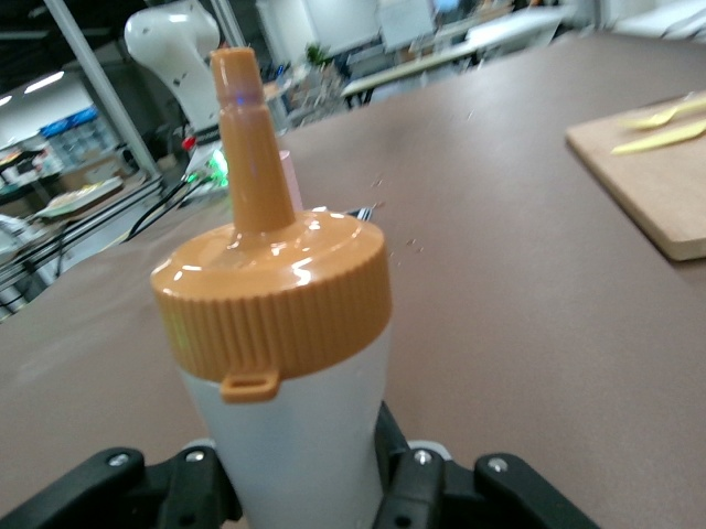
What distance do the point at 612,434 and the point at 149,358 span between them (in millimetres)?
390

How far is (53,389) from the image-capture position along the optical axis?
427mm

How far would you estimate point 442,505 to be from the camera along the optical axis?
3.87 inches

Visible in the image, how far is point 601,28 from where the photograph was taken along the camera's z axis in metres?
1.43

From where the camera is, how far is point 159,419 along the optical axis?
325 mm

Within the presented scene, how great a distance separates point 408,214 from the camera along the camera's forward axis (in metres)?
0.52

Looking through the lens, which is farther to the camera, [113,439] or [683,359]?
[113,439]

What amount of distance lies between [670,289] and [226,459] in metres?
0.29

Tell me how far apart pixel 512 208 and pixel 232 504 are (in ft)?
1.31

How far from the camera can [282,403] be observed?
0.262 ft

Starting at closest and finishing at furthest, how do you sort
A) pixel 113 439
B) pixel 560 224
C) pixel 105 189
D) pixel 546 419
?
1. pixel 546 419
2. pixel 113 439
3. pixel 560 224
4. pixel 105 189

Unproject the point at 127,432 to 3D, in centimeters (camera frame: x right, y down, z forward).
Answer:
(-17.5, 12.7, 32.4)

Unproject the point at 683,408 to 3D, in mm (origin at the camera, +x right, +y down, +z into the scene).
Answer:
(153, 67, 198)

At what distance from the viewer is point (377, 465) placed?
0.11 meters

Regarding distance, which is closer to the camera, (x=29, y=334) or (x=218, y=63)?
(x=218, y=63)

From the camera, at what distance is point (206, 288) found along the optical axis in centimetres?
7.6

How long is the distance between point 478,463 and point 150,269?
66.1 centimetres
